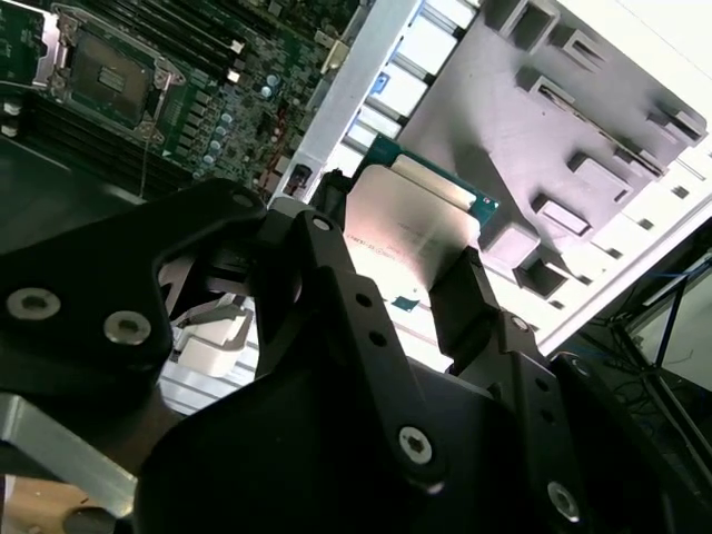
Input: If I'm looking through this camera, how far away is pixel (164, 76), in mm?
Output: 342 mm
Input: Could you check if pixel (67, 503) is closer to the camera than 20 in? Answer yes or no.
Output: no
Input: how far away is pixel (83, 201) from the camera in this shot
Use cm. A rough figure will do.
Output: 36 cm
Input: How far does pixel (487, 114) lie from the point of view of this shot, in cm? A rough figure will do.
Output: 37 cm
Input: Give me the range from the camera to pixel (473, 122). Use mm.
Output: 371 mm
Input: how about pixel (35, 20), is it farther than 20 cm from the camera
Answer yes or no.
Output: yes
